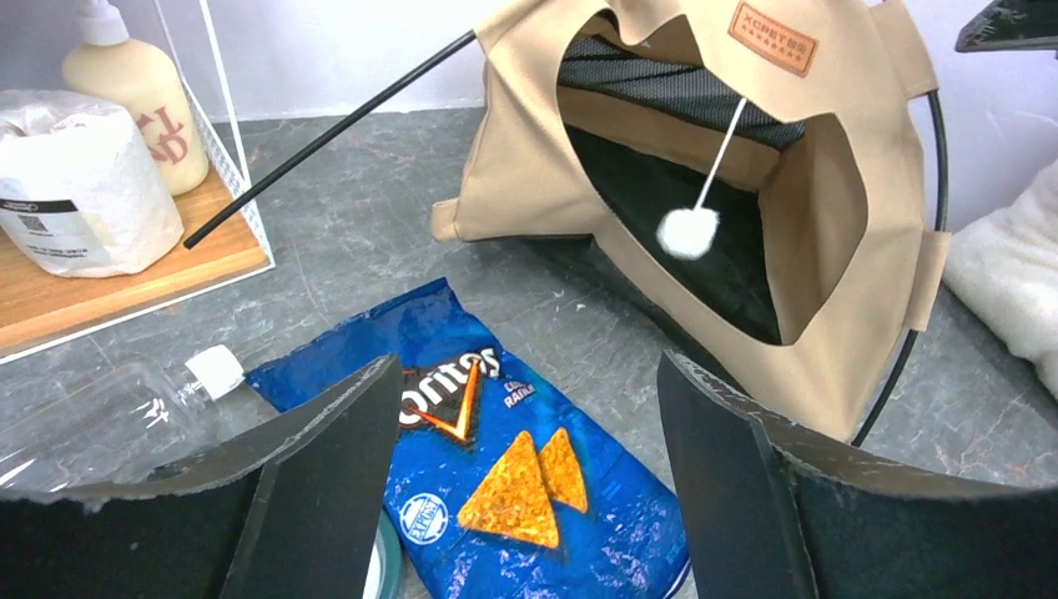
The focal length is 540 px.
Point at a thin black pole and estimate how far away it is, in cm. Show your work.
Position in the image: (468, 36)
Edge pixels: (183, 244), (472, 32)
Size in the image = √((472 - 183)² + (244 - 32)²) = 358 px
Actual size ≈ 23.1 cm
Distance = focal length × actual size / size in the image = 540 × 23.1 / 358 = 34.8 cm
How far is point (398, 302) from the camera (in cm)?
46.3
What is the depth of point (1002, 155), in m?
0.643
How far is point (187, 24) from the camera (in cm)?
53.6
